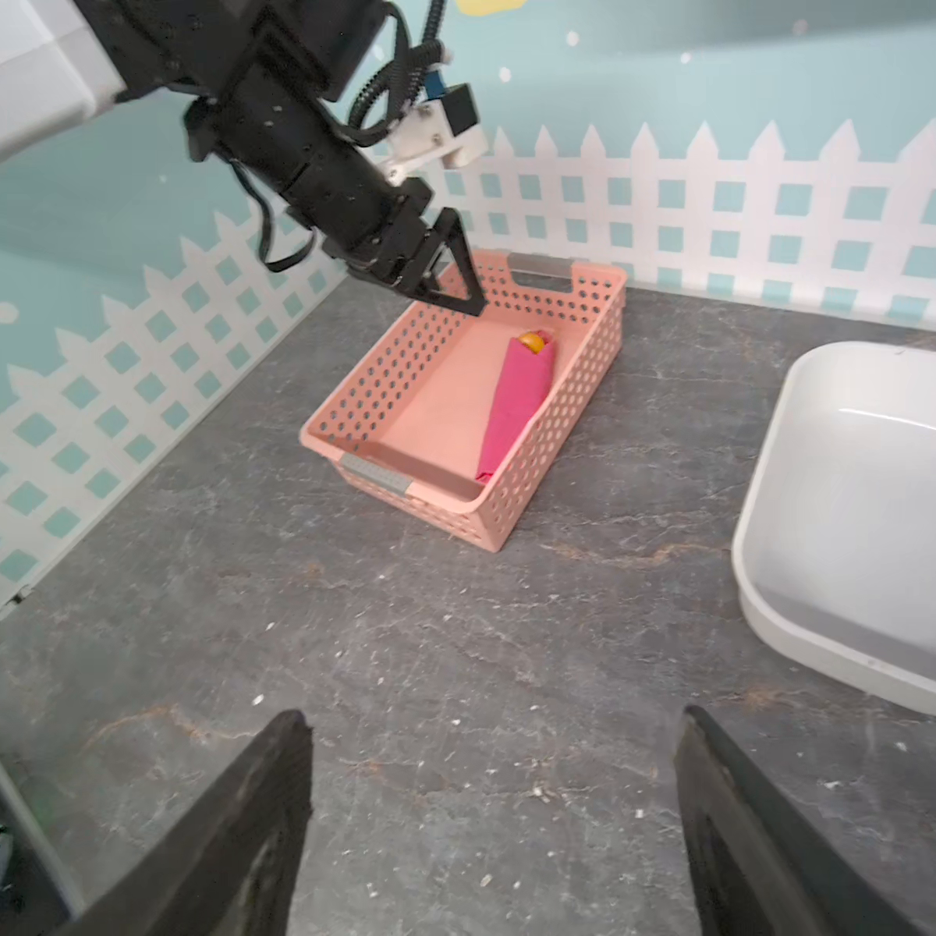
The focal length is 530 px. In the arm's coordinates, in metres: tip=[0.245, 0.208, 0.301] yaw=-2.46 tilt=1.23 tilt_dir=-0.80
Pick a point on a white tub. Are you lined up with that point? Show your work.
White tub: at (904, 534)
Spot straight below the gripper: (613, 896)
Offset right in the picture ≈ 0.242 m
Offset up in the picture ≈ 0.186 m
Picture right, in the arm's axes = (cos(yaw), sin(yaw)) = (cos(-2.46), sin(-2.46)) = (-0.777, -0.630)
Picture up, in the arm's axes = (-sin(yaw), cos(yaw)) = (0.630, -0.777)
Move = offset right · picture right + offset up · picture up = 0.242 · (-0.777, -0.630) + 0.186 · (0.630, -0.777) = (-0.071, -0.297) m
Target = tip + move = (0.245, 0.208) + (-0.071, -0.297) = (0.174, -0.089) m
Distance to move = √((-0.071)² + (-0.297)²) = 0.305 m
Lined up (within 0.02 m)? 0.305 ≥ 0.02, so no
